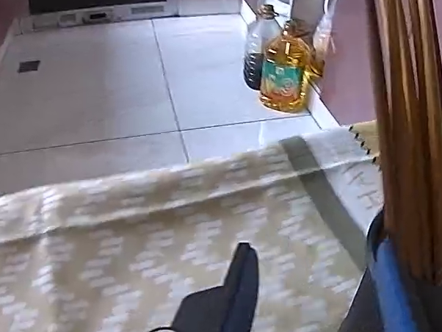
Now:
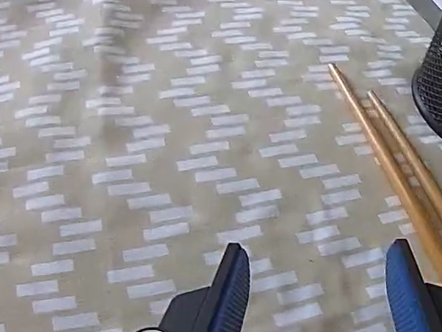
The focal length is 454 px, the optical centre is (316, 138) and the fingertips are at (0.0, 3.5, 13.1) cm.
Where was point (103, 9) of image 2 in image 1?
[51, 301]
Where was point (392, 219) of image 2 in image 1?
out of view
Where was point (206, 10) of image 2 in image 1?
[142, 288]
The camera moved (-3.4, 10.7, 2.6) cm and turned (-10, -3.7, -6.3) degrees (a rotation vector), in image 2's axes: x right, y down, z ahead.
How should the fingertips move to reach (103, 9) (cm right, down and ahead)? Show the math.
In image 1: (51, 301)
Lens distortion: too large to triangulate
Depth by eye ≈ 21.7 cm
Right of the camera ≈ -11.4 cm
Down from the camera ≈ -7.0 cm
From the fingertips = (right, down, depth) − fingertips = (-11.4, -7.0, 21.7) − (0.0, 3.5, 13.1) = (-11.4, -10.5, 8.6) cm
Between the fingers? no
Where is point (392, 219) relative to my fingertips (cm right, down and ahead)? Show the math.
In image 1: out of view, so can't triangulate
Depth by eye ≈ 17.4 cm
Right of the camera = (x − centre x) × depth / focal length = (392 − 316) × 17.4 / 454 = 2.9 cm
Down from the camera = (y − centre y) × depth / focal length = (219 − 138) × 17.4 / 454 = 3.1 cm
From the fingertips = (right, down, depth) − fingertips = (2.9, 3.1, 17.4) − (0.0, 3.5, 13.1) = (2.9, -0.4, 4.3) cm
Between the fingers? no
